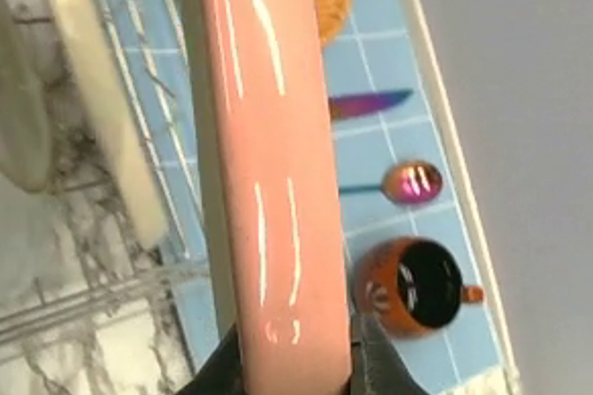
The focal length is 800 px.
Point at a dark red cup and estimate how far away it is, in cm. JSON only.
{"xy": [420, 288], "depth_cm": 64.5}
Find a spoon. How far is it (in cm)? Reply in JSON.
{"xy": [406, 182], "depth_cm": 68.5}
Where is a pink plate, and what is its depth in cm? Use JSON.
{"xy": [249, 98], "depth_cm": 9.4}
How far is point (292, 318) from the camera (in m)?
0.099
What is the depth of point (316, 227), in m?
0.098
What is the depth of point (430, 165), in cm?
69.8
